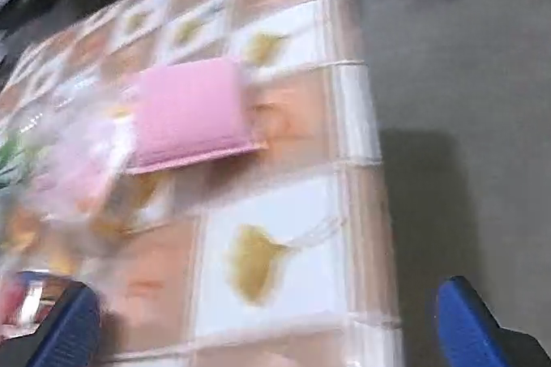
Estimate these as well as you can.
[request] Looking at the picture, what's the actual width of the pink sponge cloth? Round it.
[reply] about 3 inches
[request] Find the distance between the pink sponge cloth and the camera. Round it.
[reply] about 13 inches
